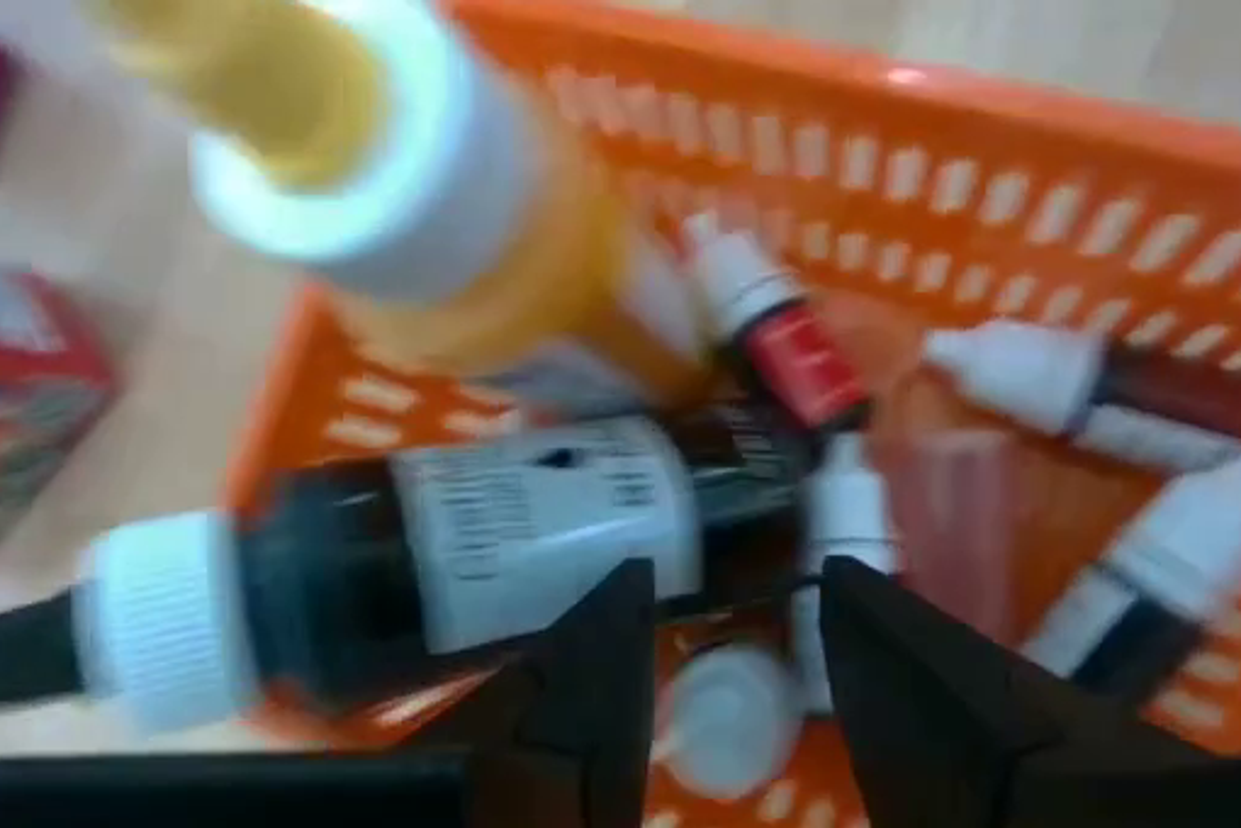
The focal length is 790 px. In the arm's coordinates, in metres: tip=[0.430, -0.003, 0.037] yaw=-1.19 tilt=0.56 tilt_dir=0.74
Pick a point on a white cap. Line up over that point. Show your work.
White cap: at (173, 622)
Spot straight below the gripper: (738, 583)
Offset right in the picture ≈ -0.061 m
Offset up in the picture ≈ -0.004 m
Picture right, in the arm's axes = (cos(yaw), sin(yaw)) = (cos(-1.19), sin(-1.19)) = (0.372, -0.928)
Picture up, in the arm's axes = (-sin(yaw), cos(yaw)) = (0.928, 0.372)
Move = offset right × picture right + offset up × picture up = -0.061 × (0.372, -0.928) + (-0.004) × (0.928, 0.372) = (-0.026, 0.055) m
Goal = tip + move = (0.430, -0.003) + (-0.026, 0.055) = (0.404, 0.052) m
Length of the move = √((-0.026)² + 0.055²) = 0.061 m
Lined up before moving (within 0.02 m)? 0.061 ≥ 0.02, so no
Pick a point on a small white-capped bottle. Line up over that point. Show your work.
Small white-capped bottle: at (728, 722)
Spot straight below the gripper: (738, 583)
Offset right in the picture ≈ -0.003 m
Offset up in the picture ≈ -0.020 m
Picture right, in the arm's axes = (cos(yaw), sin(yaw)) = (cos(-1.19), sin(-1.19)) = (0.372, -0.928)
Picture up, in the arm's axes = (-sin(yaw), cos(yaw)) = (0.928, 0.372)
Move = offset right × picture right + offset up × picture up = -0.003 × (0.372, -0.928) + (-0.020) × (0.928, 0.372) = (-0.020, -0.005) m
Goal = tip + move = (0.430, -0.003) + (-0.020, -0.005) = (0.410, -0.008) m
Length of the move = √((-0.020)² + (-0.005)²) = 0.021 m
Lined up before moving (within 0.02 m)? 0.021 ≥ 0.02, so no
